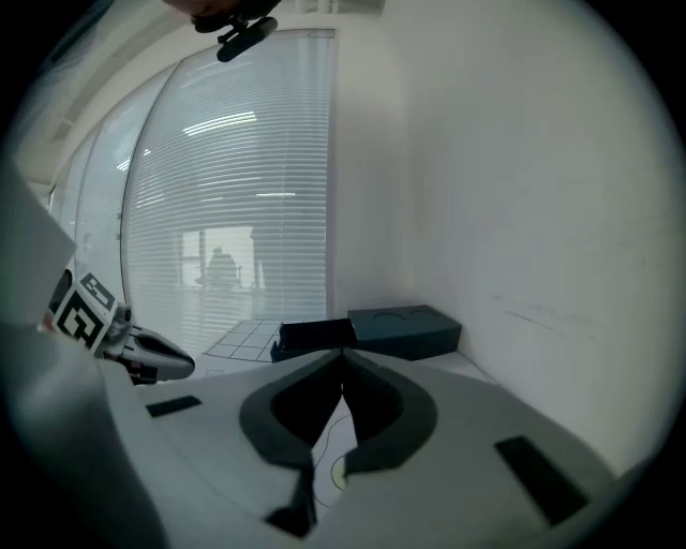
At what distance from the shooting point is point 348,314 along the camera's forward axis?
39.3 cm

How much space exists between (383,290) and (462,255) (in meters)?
0.266

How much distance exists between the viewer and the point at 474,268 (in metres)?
0.283

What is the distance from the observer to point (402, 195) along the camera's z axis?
49.7cm

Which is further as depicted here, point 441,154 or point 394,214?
point 394,214

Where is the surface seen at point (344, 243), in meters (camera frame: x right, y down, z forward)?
(0.005, -0.092, 0.499)

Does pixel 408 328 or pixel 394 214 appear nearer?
pixel 408 328

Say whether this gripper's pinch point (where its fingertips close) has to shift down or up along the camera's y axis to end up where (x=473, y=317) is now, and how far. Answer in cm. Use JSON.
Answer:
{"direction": "down", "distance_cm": 4.0}

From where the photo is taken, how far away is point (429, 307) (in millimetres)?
408

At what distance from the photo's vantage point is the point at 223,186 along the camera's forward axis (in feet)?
1.523

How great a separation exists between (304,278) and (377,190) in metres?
0.377

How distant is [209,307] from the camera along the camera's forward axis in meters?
0.505

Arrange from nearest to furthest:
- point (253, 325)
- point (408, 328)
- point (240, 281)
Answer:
point (408, 328)
point (253, 325)
point (240, 281)

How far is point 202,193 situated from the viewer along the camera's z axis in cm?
45.5

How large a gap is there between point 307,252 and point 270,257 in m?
0.126

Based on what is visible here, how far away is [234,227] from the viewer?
1.604 feet

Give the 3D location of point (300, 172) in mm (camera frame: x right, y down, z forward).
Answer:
(-143, -342, 486)

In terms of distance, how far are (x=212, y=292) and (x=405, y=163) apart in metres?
0.836

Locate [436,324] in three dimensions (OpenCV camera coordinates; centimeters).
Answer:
(20.1, 11.0, 31.1)

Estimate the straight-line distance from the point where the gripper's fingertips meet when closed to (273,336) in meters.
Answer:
0.369

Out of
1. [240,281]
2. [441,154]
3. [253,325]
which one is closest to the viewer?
[441,154]

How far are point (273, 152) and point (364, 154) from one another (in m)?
0.319

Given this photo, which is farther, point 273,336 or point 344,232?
point 344,232

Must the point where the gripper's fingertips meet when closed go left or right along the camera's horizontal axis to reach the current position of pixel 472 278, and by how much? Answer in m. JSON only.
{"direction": "right", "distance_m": 0.279}

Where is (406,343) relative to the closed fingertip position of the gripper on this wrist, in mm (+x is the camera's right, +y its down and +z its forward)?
(129, 82, 178)

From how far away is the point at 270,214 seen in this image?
0.497 meters

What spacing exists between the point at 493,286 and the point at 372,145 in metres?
0.552
